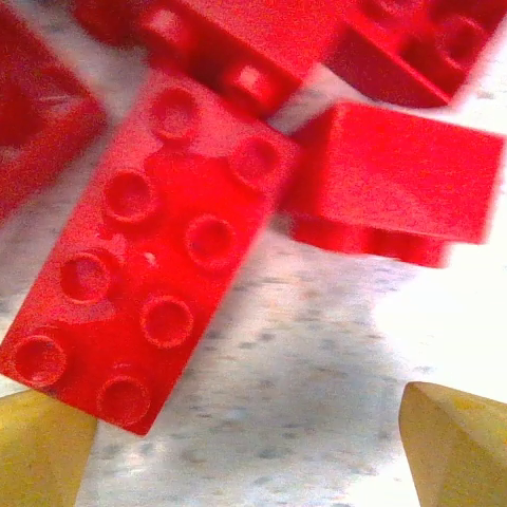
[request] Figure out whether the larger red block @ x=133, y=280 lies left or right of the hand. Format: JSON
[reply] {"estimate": "left"}
